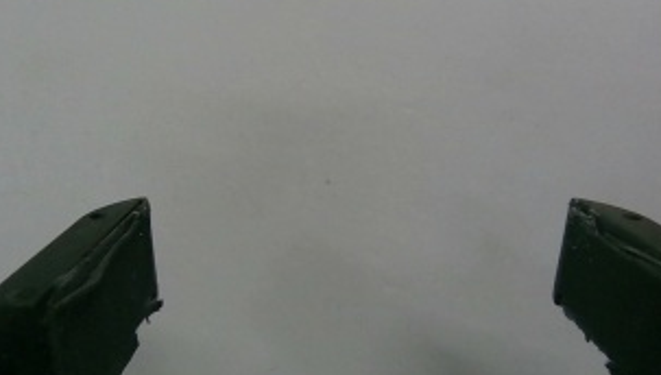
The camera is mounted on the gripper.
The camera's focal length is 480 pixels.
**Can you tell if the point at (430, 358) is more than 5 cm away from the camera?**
Yes

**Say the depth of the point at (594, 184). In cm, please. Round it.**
16 cm

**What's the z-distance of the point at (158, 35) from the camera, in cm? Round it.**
19 cm

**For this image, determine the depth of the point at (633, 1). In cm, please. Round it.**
22 cm

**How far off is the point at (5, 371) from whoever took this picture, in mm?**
59 mm

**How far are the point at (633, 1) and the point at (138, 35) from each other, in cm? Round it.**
22 cm

